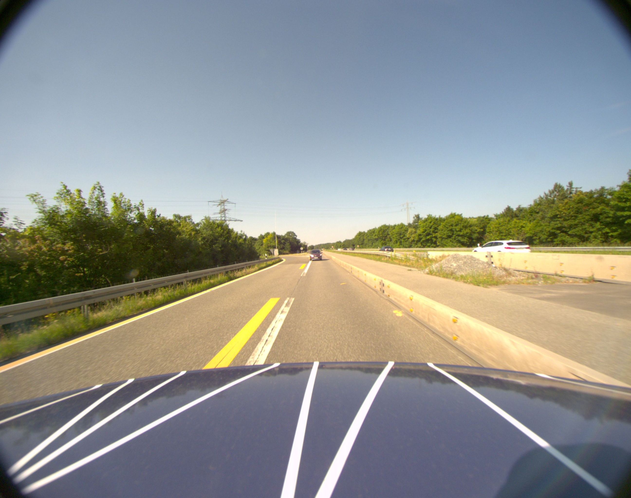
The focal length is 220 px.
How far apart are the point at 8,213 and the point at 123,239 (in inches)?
194

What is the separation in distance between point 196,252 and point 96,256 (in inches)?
219

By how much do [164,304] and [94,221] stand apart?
6.55 metres

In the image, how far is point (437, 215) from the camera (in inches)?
1930

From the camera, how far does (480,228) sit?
37939mm

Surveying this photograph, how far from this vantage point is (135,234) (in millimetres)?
13313

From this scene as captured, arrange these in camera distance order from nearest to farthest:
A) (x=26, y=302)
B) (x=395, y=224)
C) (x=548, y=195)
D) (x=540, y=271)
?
1. (x=26, y=302)
2. (x=540, y=271)
3. (x=548, y=195)
4. (x=395, y=224)

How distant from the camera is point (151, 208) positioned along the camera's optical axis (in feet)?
48.4

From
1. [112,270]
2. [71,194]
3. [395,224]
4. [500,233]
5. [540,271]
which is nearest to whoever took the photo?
[540,271]

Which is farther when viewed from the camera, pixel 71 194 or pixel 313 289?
pixel 71 194

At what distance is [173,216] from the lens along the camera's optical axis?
2167cm

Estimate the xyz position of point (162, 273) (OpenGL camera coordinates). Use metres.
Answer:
(-10.49, -1.52, -15.02)

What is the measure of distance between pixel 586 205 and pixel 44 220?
42.3m

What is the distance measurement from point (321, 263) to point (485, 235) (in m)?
33.8

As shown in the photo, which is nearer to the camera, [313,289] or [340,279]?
[313,289]

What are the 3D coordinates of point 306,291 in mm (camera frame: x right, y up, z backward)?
(-418, -1595, -8770)

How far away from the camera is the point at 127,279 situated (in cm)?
1224

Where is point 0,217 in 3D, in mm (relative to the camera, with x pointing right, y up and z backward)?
(-14223, 1504, -9976)

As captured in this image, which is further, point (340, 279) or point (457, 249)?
point (457, 249)

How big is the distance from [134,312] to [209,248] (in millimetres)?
15719

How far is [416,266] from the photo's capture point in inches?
609

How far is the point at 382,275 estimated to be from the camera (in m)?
12.7

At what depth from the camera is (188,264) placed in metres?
16.0
